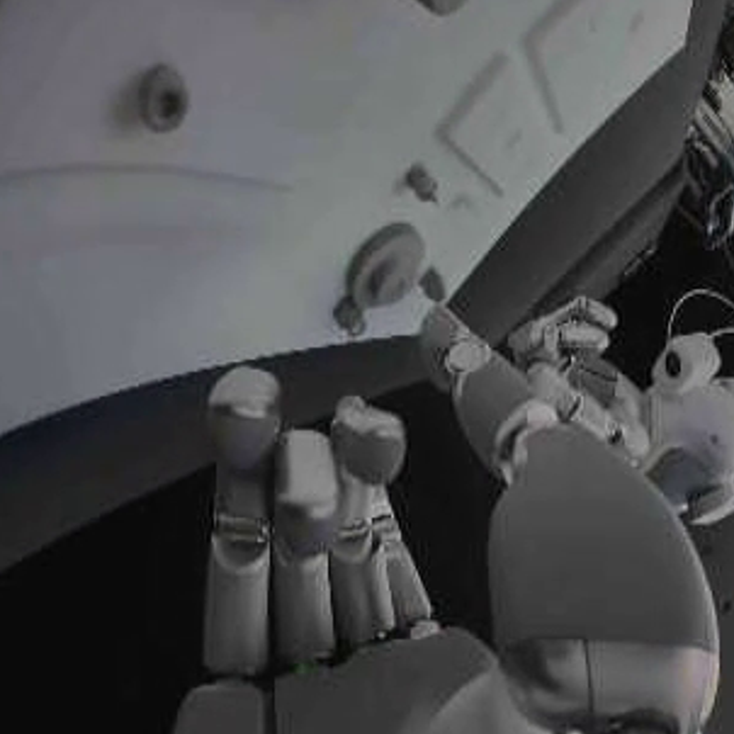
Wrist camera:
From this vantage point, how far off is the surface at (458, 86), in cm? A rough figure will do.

About 15 centimetres from the camera.

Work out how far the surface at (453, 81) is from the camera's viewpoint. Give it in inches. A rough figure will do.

Its depth is about 6 inches.

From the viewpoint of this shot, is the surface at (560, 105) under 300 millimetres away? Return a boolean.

true

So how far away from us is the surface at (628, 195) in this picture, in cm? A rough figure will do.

It's 45 centimetres away.

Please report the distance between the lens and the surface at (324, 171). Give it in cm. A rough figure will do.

It's 15 centimetres away.

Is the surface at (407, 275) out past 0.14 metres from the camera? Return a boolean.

true

